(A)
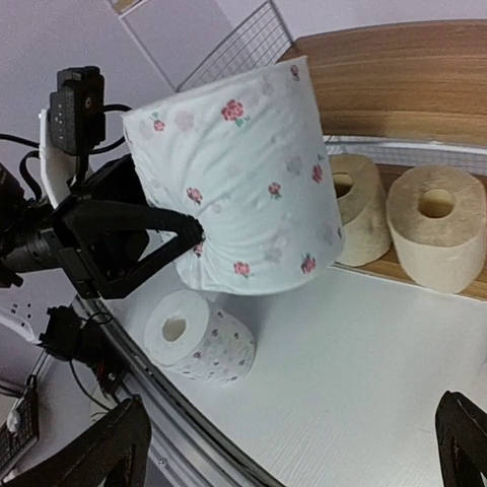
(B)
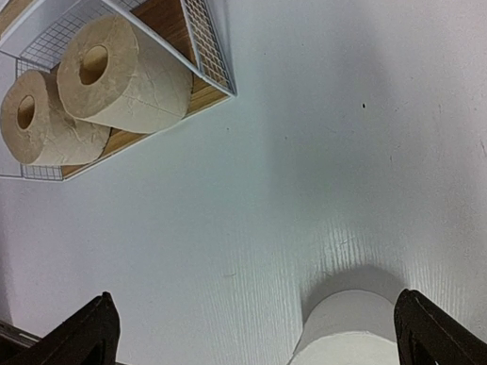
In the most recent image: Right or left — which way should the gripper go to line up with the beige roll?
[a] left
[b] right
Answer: a
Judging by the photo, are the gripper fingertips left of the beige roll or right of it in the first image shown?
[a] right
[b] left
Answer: b
